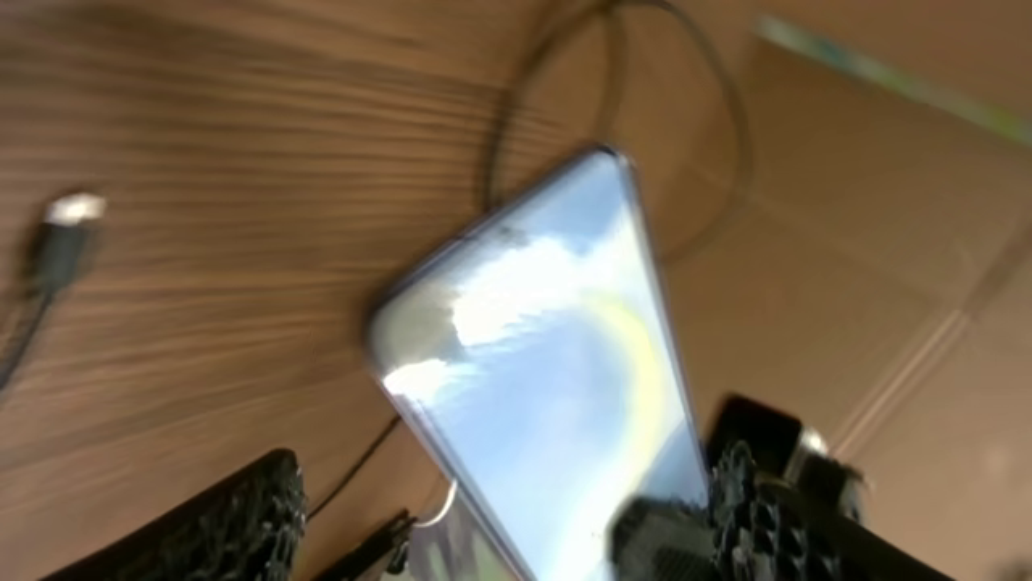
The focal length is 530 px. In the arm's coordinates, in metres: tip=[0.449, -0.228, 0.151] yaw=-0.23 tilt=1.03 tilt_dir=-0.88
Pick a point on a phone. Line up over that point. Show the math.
Phone: pixel (524, 352)
Going straight down, the gripper lands at: (64, 118)
Error right in the picture ≈ 0.024 m
Error up in the picture ≈ -0.007 m
Picture right, in the arm's axes = (cos(yaw), sin(yaw)) = (cos(-0.23), sin(-0.23)) = (0.974, -0.228)
Picture up, in the arm's axes = (-sin(yaw), cos(yaw)) = (0.228, 0.974)
Move = error right × picture right + error up × picture up = 0.024 × (0.974, -0.228) + (-0.007) × (0.228, 0.974) = (0.022, -0.012) m
New position = tip + move = (0.449, -0.228) + (0.022, -0.012) = (0.471, -0.240) m
Length of the move = √(0.022² + (-0.012)²) = 0.025 m
Lined up to begin with (within 0.02 m)? 0.025 ≥ 0.02, so no
